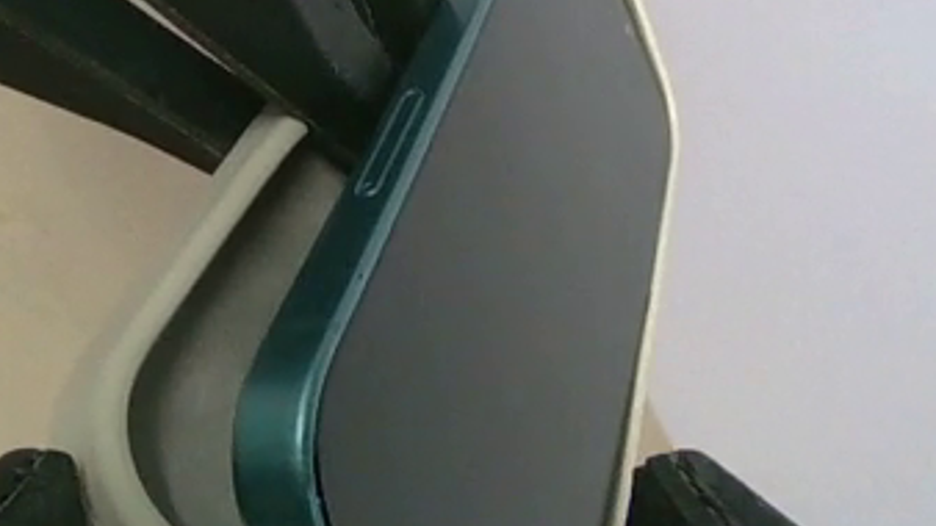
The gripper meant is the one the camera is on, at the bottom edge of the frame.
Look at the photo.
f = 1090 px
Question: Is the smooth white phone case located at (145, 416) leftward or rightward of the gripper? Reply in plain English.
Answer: To center on the smooth white phone case located at (145, 416), the arm must translate left.

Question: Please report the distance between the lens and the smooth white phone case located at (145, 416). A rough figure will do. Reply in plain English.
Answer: The depth of the smooth white phone case located at (145, 416) is 10 cm.

